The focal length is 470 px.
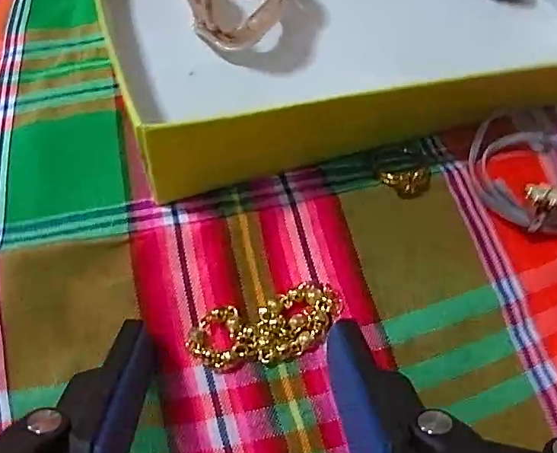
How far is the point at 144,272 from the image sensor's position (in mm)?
133

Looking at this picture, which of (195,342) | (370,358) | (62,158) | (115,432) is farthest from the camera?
(62,158)

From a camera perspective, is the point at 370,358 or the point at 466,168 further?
the point at 466,168

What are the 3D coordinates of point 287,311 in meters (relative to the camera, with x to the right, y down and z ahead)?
(0.003, 0.024, 0.132)

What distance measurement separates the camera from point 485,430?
118 millimetres

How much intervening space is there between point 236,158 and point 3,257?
0.261ft

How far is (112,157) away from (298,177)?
6.4 centimetres

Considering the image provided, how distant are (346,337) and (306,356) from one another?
2.0 centimetres

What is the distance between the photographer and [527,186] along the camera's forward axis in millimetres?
155

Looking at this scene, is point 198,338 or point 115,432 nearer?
point 115,432

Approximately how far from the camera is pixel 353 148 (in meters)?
0.159

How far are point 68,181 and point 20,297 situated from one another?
44 millimetres

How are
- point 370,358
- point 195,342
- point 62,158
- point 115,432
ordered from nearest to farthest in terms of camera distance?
point 115,432 → point 370,358 → point 195,342 → point 62,158

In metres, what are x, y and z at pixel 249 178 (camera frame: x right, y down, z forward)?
(-0.009, -0.015, 0.150)

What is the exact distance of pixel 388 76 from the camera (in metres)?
0.186

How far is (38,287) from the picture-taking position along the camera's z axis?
0.410ft

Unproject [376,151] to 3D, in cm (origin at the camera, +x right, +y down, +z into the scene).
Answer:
(3.5, -2.7, 16.4)

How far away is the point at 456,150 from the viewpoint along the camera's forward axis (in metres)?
0.171

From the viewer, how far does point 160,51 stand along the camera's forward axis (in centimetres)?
18.3

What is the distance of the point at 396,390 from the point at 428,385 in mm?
40

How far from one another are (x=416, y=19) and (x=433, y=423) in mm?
198

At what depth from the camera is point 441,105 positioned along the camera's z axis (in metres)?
0.153

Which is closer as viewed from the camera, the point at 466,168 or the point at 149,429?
the point at 149,429
